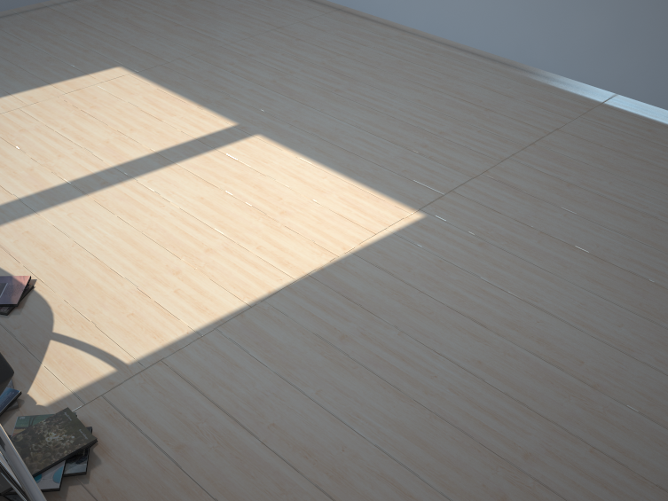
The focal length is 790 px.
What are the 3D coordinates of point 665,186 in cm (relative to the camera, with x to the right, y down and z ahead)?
(171, -33, 400)

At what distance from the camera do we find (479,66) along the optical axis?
5.31 m

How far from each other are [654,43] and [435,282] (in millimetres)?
2338

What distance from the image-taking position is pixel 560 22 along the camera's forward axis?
16.2ft

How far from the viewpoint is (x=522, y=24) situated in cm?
514

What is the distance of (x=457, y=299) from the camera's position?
10.6 ft

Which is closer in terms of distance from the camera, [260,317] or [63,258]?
[260,317]

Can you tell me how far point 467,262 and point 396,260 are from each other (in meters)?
0.32

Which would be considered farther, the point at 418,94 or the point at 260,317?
the point at 418,94

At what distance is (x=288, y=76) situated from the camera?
5.13m

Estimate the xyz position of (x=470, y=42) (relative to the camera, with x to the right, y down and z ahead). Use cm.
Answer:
(96, -146, 549)

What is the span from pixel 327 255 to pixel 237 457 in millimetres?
1165

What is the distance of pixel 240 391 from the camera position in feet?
9.14

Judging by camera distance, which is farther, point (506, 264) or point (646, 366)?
point (506, 264)

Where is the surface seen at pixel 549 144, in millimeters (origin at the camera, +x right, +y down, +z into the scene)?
(1209, -597, 4379)

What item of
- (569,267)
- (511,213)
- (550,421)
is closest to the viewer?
(550,421)

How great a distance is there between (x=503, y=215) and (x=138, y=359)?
6.02 feet

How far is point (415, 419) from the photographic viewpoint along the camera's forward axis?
2.68 meters

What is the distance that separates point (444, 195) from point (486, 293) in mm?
795

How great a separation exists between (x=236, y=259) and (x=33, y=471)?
130 centimetres

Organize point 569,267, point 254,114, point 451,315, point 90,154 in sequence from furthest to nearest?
point 254,114 → point 90,154 → point 569,267 → point 451,315

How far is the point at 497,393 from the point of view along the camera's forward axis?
2.78 m

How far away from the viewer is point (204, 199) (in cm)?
386
